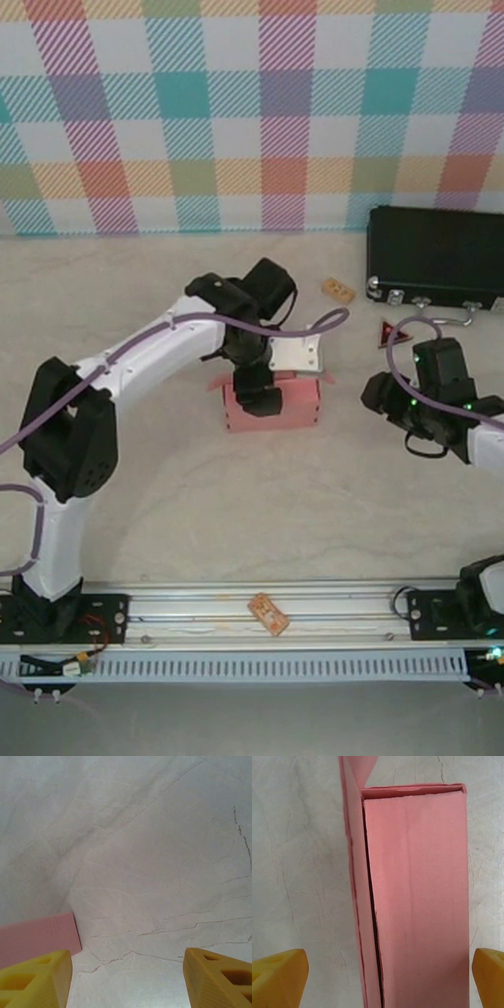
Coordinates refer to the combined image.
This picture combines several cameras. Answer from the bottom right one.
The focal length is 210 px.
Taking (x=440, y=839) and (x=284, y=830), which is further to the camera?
(x=284, y=830)

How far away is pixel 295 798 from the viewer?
18.7 cm

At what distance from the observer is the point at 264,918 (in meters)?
0.210

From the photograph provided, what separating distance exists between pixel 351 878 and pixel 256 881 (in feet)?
0.309

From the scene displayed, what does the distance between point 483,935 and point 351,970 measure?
131 millimetres

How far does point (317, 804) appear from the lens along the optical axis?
18.5 cm

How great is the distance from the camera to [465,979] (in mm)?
90

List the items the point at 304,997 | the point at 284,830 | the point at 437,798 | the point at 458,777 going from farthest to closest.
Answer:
the point at 304,997 → the point at 284,830 → the point at 458,777 → the point at 437,798

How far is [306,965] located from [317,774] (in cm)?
15.9

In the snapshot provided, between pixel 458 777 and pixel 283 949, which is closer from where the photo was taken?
pixel 458 777

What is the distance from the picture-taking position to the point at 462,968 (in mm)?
88

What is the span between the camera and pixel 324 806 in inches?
7.27

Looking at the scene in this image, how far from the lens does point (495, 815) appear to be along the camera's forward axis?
167 mm

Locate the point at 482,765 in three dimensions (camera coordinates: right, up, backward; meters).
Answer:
(0.085, 0.095, -0.163)

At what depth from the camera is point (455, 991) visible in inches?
3.57

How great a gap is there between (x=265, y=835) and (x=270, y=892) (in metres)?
0.054

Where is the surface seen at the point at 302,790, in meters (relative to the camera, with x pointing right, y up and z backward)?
(-0.067, 0.081, -0.185)

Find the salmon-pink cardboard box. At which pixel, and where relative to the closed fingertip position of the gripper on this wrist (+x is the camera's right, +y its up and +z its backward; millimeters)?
[417, 888], offset (10, 33, 12)
